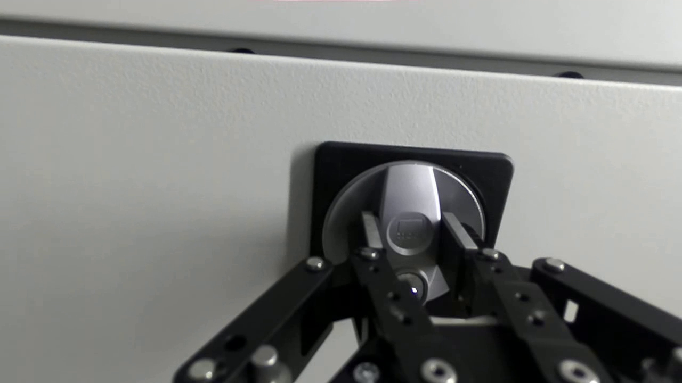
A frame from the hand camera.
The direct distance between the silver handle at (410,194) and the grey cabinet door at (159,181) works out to 10.9 centimeters.
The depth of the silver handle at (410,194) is 15.6 centimeters.
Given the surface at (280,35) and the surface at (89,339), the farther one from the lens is the surface at (89,339).
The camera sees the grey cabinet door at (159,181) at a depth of 15.9 centimeters.
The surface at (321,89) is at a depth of 14.7 centimeters.
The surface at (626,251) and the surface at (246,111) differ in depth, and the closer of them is the surface at (246,111).
